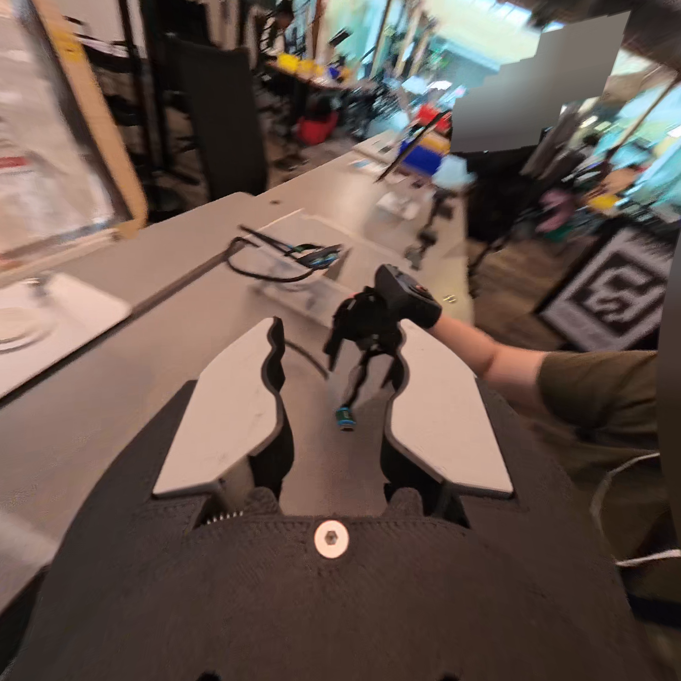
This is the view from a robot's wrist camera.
**Say the depth of the surface at <374, 48>. (in m) Just the number.**
4.92

**Say the depth of the surface at <631, 236>. (in m) Just the number.**
0.64

**Say the depth of the surface at <249, 185>. (in m) Just the number.**
1.11

**Say the depth of the surface at <448, 175>. (in m) Just the number.**
2.01

**Say the depth of the surface at <222, 14>. (in m) Just the number.**
3.19

**Say the depth of the surface at <534, 280>. (in m) Just the number.**
3.13

